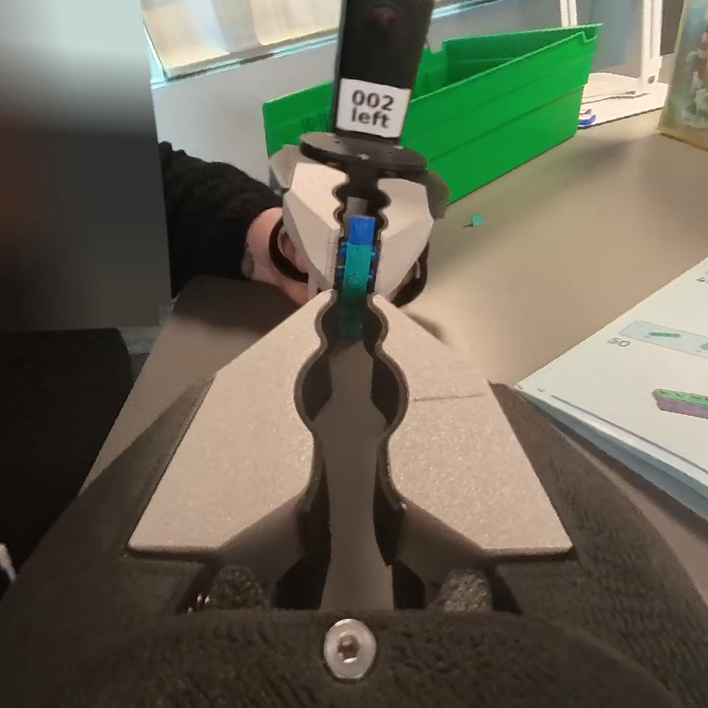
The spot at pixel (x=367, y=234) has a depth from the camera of 144 mm.
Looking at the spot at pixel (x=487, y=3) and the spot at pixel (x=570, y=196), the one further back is the spot at pixel (x=487, y=3).
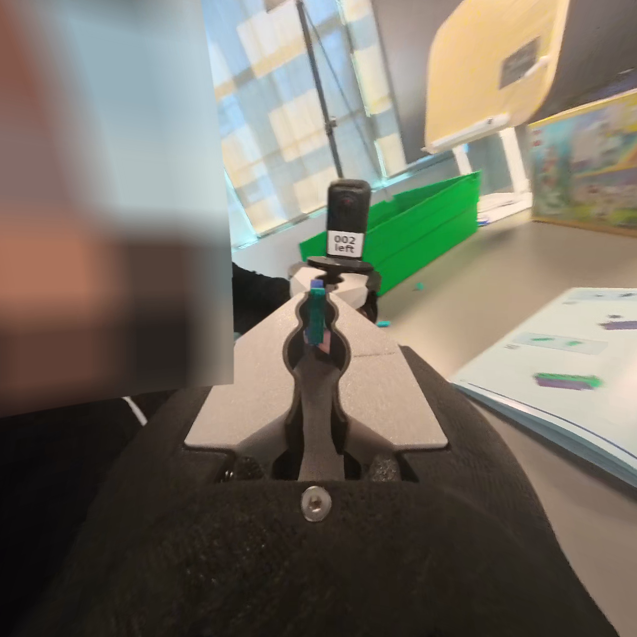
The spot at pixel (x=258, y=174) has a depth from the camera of 2769 mm.
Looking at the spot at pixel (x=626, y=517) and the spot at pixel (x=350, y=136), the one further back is the spot at pixel (x=350, y=136).
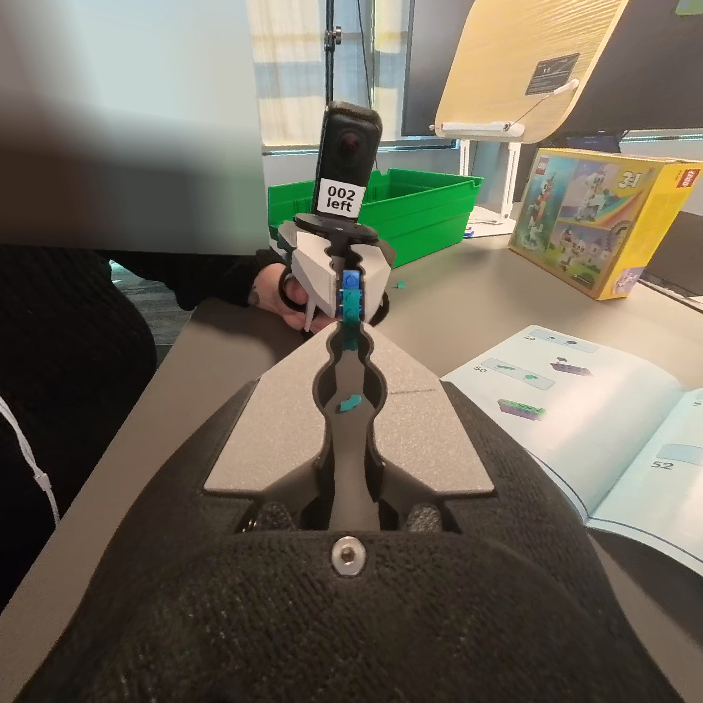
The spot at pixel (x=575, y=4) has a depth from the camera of 401 mm.
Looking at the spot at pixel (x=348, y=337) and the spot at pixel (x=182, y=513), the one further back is the spot at pixel (x=348, y=337).
